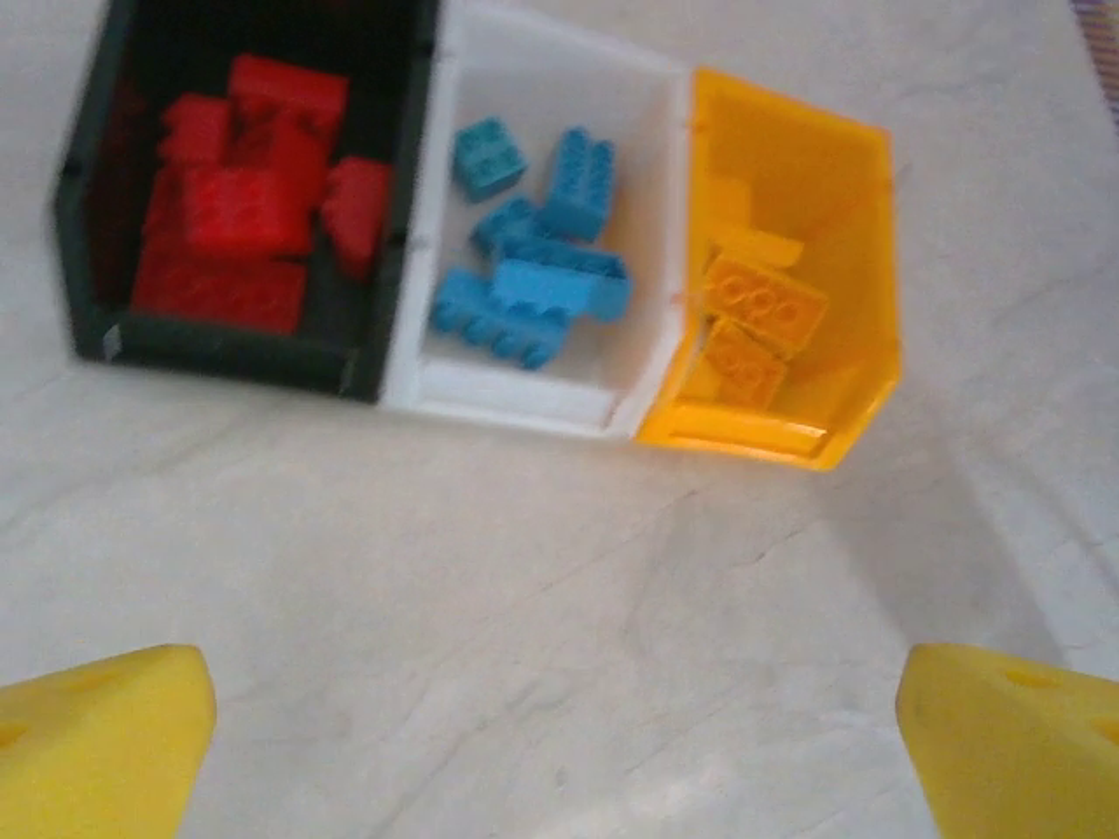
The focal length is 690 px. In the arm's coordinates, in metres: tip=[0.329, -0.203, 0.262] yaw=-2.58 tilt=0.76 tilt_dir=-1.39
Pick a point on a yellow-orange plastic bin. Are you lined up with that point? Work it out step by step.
Yellow-orange plastic bin: at (743, 429)
Going straight down, the gripper lands at: (376, 619)
Offset right in the picture ≈ 0.172 m
Offset up in the picture ≈ 0.091 m
Picture right, in the arm's axes = (cos(yaw), sin(yaw)) = (cos(-2.58), sin(-2.58)) = (-0.846, -0.533)
Picture up, in the arm's axes = (-sin(yaw), cos(yaw)) = (0.533, -0.846)
Move = offset right × picture right + offset up × picture up = 0.172 × (-0.846, -0.533) + 0.091 × (0.533, -0.846) = (-0.097, -0.169) m
Goal = tip + move = (0.329, -0.203) + (-0.097, -0.169) = (0.232, -0.372) m
Length of the move = √((-0.097)² + (-0.169)²) = 0.195 m
Lined up (within 0.02 m)? 0.195 ≥ 0.02, so no
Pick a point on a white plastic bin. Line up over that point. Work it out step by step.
White plastic bin: at (507, 399)
Going straight down, the gripper lands at: (376, 619)
Offset right in the picture ≈ 0.049 m
Offset up in the picture ≈ 0.097 m
Picture right, in the arm's axes = (cos(yaw), sin(yaw)) = (cos(-2.58), sin(-2.58)) = (-0.846, -0.533)
Picture up, in the arm's axes = (-sin(yaw), cos(yaw)) = (0.533, -0.846)
Move = offset right × picture right + offset up × picture up = 0.049 × (-0.846, -0.533) + 0.097 × (0.533, -0.846) = (0.010, -0.108) m
Goal = tip + move = (0.329, -0.203) + (0.010, -0.108) = (0.339, -0.311) m
Length of the move = √(0.010² + (-0.108)²) = 0.108 m
Lined up to begin with (within 0.02 m)? 0.108 ≥ 0.02, so no
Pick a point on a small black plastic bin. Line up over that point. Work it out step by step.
Small black plastic bin: at (245, 350)
Going straight down, the gripper lands at: (376, 619)
Offset right in the picture ≈ -0.062 m
Offset up in the picture ≈ 0.108 m
Picture right, in the arm's axes = (cos(yaw), sin(yaw)) = (cos(-2.58), sin(-2.58)) = (-0.846, -0.533)
Picture up, in the arm's axes = (-sin(yaw), cos(yaw)) = (0.533, -0.846)
Move = offset right × picture right + offset up × picture up = -0.062 × (-0.846, -0.533) + 0.108 × (0.533, -0.846) = (0.110, -0.058) m
Goal = tip + move = (0.329, -0.203) + (0.110, -0.058) = (0.439, -0.261) m
Length of the move = √(0.110² + (-0.058)²) = 0.124 m
Lined up to begin with (within 0.02 m)? 0.124 ≥ 0.02, so no
